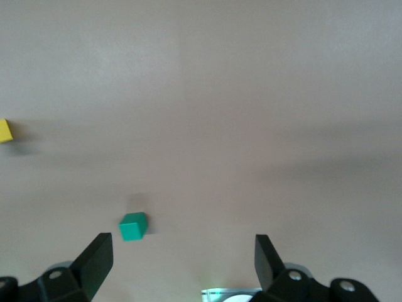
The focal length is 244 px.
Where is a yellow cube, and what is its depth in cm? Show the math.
Position in the image: (5, 131)
Edges: (7, 120), (7, 141)
Span in the image = 141 − 120 = 21 px
True span ≈ 5.2 cm
Distance from the camera = focal length × true span / span in the image = 244 × 5.2 / 21 = 60.4 cm
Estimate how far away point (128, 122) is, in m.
0.556
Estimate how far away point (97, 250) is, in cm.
12.7
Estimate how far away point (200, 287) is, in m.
0.666
